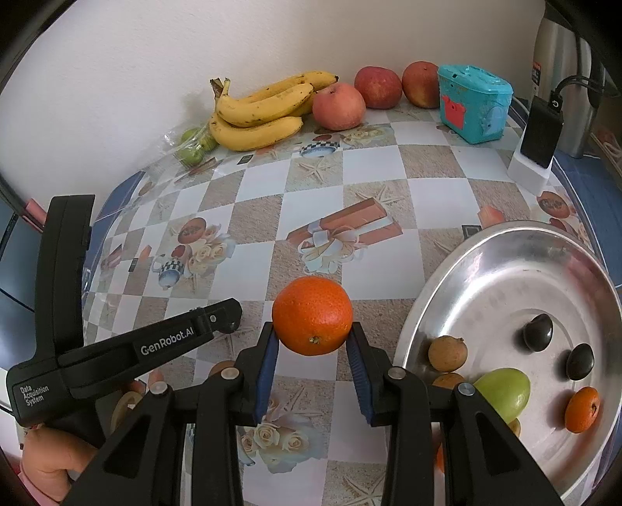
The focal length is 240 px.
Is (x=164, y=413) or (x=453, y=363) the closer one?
(x=164, y=413)

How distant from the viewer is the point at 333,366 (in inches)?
6.33

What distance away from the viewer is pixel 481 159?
0.654 feet

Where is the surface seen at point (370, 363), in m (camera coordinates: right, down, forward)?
(0.023, 0.036, 0.083)

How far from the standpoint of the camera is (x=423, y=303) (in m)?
0.130

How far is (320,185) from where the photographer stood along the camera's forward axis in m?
0.244

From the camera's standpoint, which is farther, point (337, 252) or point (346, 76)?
point (346, 76)

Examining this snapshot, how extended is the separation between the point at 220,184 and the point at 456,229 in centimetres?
29.7

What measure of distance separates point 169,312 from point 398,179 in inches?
11.21

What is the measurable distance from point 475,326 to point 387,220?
116 mm

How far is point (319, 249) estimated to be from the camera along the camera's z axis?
0.685ft

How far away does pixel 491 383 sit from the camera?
9.4 cm

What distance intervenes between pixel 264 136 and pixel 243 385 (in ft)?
1.064

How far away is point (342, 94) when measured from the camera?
241 millimetres

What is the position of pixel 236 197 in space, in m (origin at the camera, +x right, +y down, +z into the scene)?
(-0.091, -0.087, 0.279)

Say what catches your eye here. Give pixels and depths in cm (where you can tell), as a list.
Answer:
- silver tray (485, 272): 14.3 cm
- green fruit (504, 391)

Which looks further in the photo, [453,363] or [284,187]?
[284,187]

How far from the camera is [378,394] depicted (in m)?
0.069
